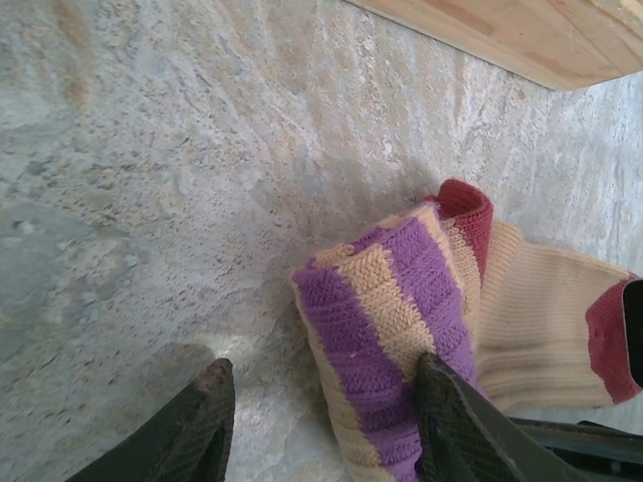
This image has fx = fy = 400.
1. If this photo were turned upside down, would the purple-and-tan striped cuff near (387, 302) show up to the right or left of the tan sock near (543, 312)?
Right.
2. Measuring x from the photo's centre, increasing to the right, is the tan sock near (543, 312)'s horizontal error positive or negative?
Positive.
